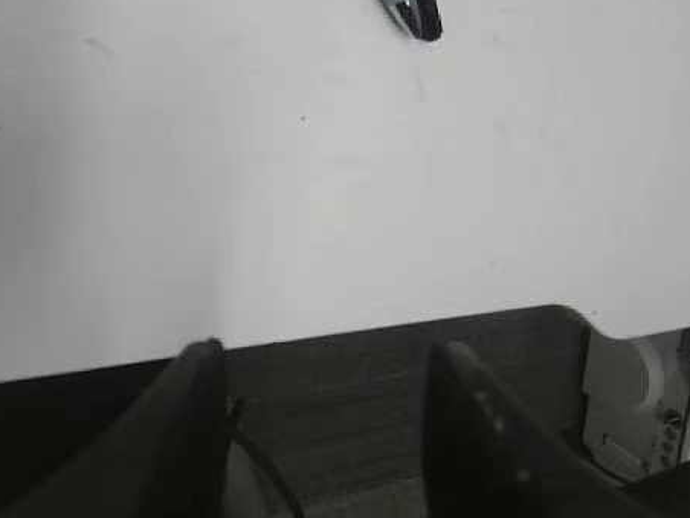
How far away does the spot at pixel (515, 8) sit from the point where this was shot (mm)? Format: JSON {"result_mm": 277}
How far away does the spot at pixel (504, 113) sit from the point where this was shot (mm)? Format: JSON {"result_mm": 291}
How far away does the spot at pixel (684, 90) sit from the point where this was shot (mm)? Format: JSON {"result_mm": 352}
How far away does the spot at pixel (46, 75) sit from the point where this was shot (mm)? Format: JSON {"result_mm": 191}
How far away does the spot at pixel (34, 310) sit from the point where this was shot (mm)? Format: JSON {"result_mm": 210}
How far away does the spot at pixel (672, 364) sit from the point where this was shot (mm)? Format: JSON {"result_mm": 1045}
